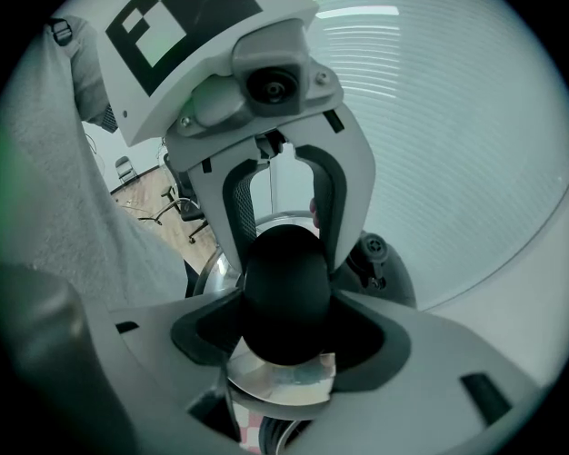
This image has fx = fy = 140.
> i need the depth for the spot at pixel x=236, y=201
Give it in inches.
The spot at pixel x=236, y=201 sits about 4.4 inches away.
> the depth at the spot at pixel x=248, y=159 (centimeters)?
The spot at pixel x=248, y=159 sits about 9.2 centimeters away.
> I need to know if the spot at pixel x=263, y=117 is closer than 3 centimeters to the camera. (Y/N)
N
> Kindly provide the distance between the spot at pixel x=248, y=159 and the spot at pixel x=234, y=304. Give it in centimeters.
About 9.7 centimeters apart.
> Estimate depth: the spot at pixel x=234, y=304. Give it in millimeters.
Maybe 73 millimeters.
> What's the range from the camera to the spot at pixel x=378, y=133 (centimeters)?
It's 29.2 centimeters away.
